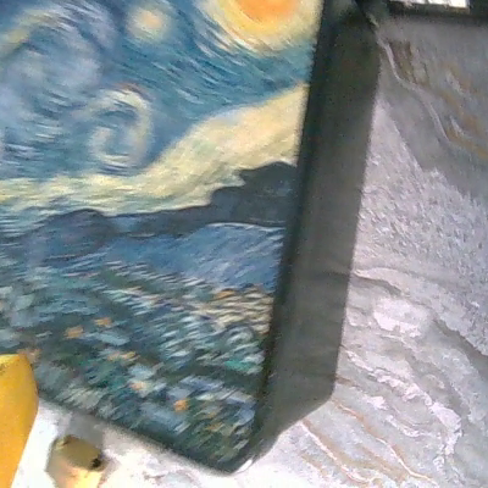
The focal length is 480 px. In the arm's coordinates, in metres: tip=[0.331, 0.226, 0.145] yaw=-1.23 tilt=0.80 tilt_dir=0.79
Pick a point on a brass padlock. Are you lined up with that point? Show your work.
Brass padlock: pixel (77, 462)
Going straight down, the gripper lands at: (391, 344)
Offset right in the image ≈ -0.154 m
Offset up in the image ≈ -0.056 m
Image right, in the arm's axes = (cos(yaw), sin(yaw)) = (cos(-1.23), sin(-1.23)) = (0.334, -0.942)
Image up, in the arm's axes = (-sin(yaw), cos(yaw)) = (0.942, 0.334)
Move = offset right × image right + offset up × image up = -0.154 × (0.334, -0.942) + (-0.056) × (0.942, 0.334) = (-0.104, 0.126) m
Target = tip + move = (0.331, 0.226) + (-0.104, 0.126) = (0.227, 0.352) m
Length of the move = √((-0.104)² + 0.126²) = 0.163 m
Lined up (within 0.02 m)? 0.163 ≥ 0.02, so no
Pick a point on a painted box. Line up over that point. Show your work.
Painted box: pixel (118, 173)
Going straight down, the gripper lands at: (391, 344)
Offset right in the image ≈ -0.076 m
Offset up in the image ≈ 0.064 m
Image right, in the arm's axes = (cos(yaw), sin(yaw)) = (cos(-1.23), sin(-1.23)) = (0.334, -0.942)
Image up, in the arm's axes = (-sin(yaw), cos(yaw)) = (0.942, 0.334)
Move = offset right × image right + offset up × image up = -0.076 × (0.334, -0.942) + 0.064 × (0.942, 0.334) = (0.035, 0.093) m
Target = tip + move = (0.331, 0.226) + (0.035, 0.093) = (0.366, 0.319) m
Length of the move = √(0.035² + 0.093²) = 0.099 m
Lined up to begin with (within 0.02 m)? 0.099 ≥ 0.02, so no
